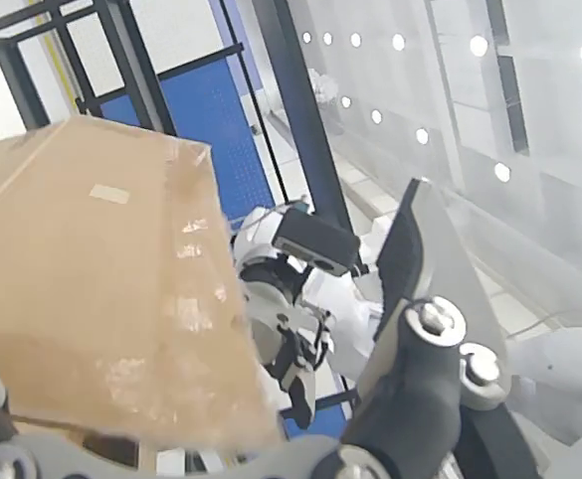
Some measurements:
Operator: How far back from the lens is the point at <205, 0>?
Robot: Around 2.80 m.
Operator: The point at <573, 454> to the point at <481, 192>, how far?
Robot: Around 5.83 m.
Operator: Does the point at <267, 150> appear deeper in the image than the point at <339, 134>? Return a boolean.
Robot: False
Operator: What's the camera depth reading for the point at <573, 454>?
Robot: Around 0.57 m.
Operator: How far back from the lens is the point at <556, 376>?
Robot: Around 0.66 m.
Operator: Is it the point at <165, 34> or the point at <481, 192> that's closer to the camera?
Robot: The point at <165, 34>.
